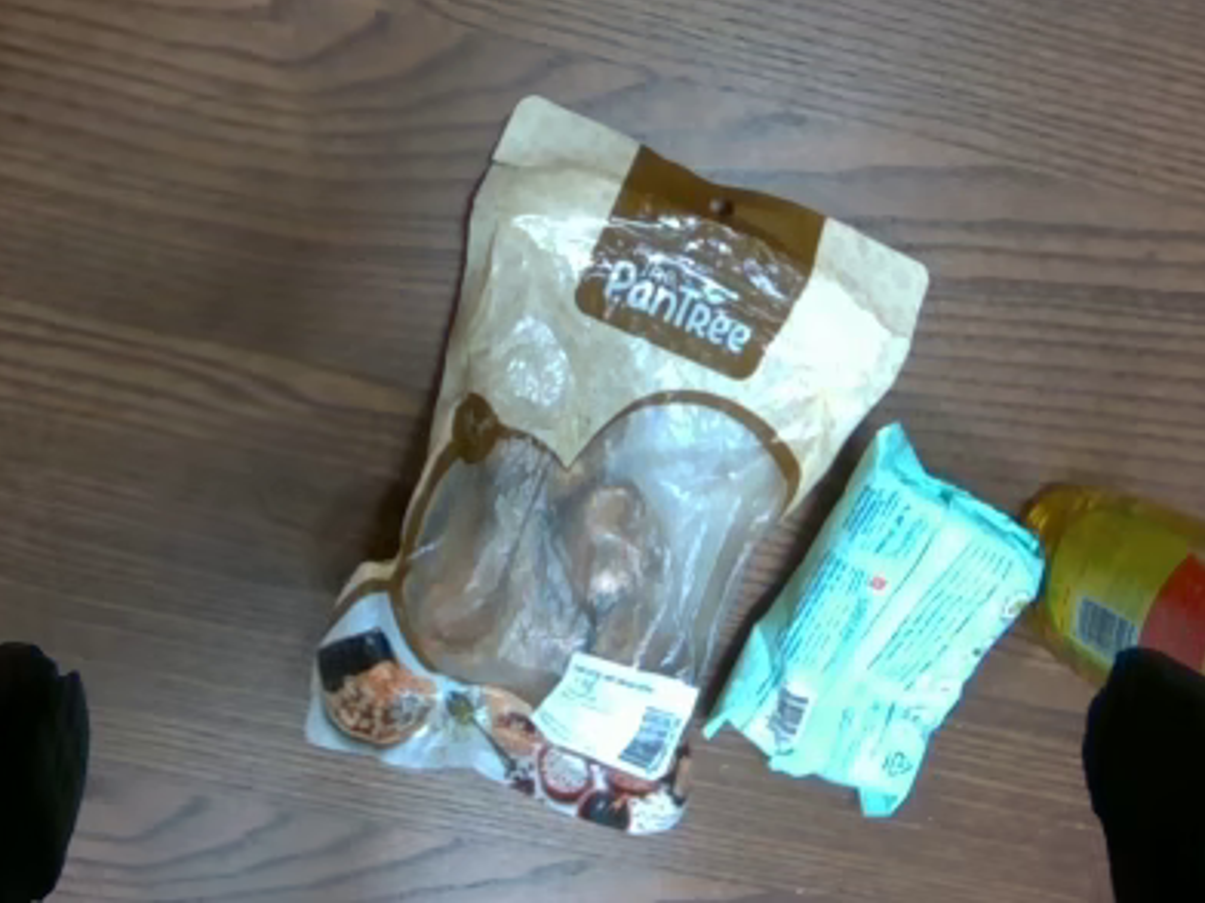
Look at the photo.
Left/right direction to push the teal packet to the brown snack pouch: left.
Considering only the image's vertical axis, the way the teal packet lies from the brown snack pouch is down.
